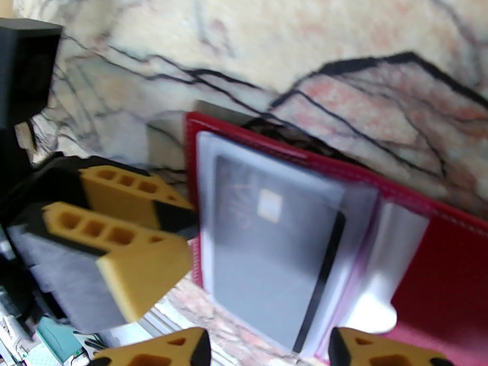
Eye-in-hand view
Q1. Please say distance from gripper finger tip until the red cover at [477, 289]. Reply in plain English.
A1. The red cover at [477, 289] sits 64 millimetres from the gripper's fingertips.

